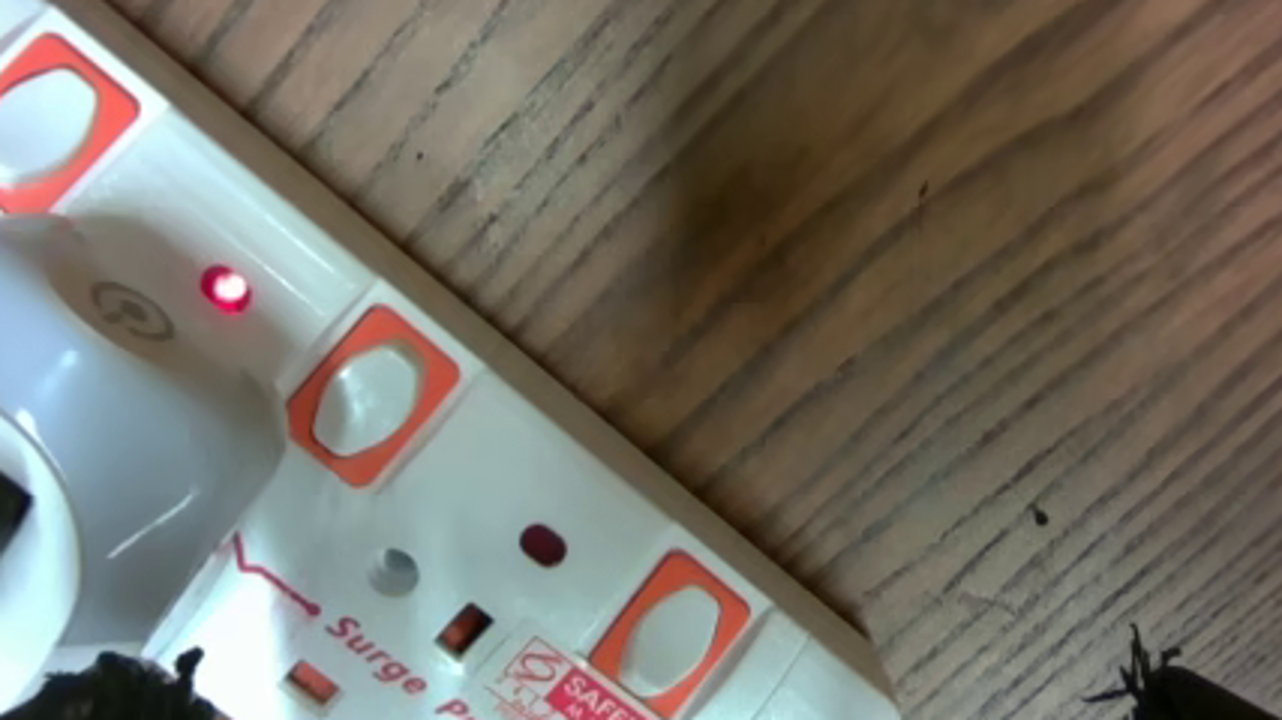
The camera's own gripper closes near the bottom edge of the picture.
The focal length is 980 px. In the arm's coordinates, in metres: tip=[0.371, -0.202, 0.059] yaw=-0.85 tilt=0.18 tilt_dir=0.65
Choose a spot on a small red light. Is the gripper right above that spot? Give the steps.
Small red light: pixel (226, 286)
Spot straight below the gripper: (657, 519)
Offset right in the image ~ -0.058 m
Offset up in the image ~ 0.035 m
Image right, in the arm's axes = (cos(yaw), sin(yaw)) = (cos(-0.85), sin(-0.85)) = (0.660, -0.751)
Image up, in the arm's axes = (-sin(yaw), cos(yaw)) = (0.751, 0.660)
Move = offset right * image right + offset up * image up = -0.058 * (0.660, -0.751) + 0.035 * (0.751, 0.660) = (-0.012, 0.067) m
Target = tip + move = (0.371, -0.202) + (-0.012, 0.067) = (0.359, -0.135) m
Length of the move = sqrt((-0.012)**2 + 0.067**2) = 0.068 m
Lined up (within 0.02 m)? 0.068 >= 0.02, so no
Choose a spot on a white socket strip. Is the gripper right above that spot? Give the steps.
White socket strip: pixel (499, 634)
Spot straight below the gripper: (657, 519)
Offset right in the image ~ -0.022 m
Offset up in the image ~ -0.015 m
Image right, in the arm's axes = (cos(yaw), sin(yaw)) = (cos(-0.85), sin(-0.85)) = (0.660, -0.751)
Image up, in the arm's axes = (-sin(yaw), cos(yaw)) = (0.751, 0.660)
Move = offset right * image right + offset up * image up = -0.022 * (0.660, -0.751) + (-0.015) * (0.751, 0.660) = (-0.026, 0.007) m
Target = tip + move = (0.371, -0.202) + (-0.026, 0.007) = (0.345, -0.195) m
Length of the move = sqrt((-0.026)**2 + 0.007**2) = 0.027 m
Lined up (within 0.02 m)? 0.027 >= 0.02, so no
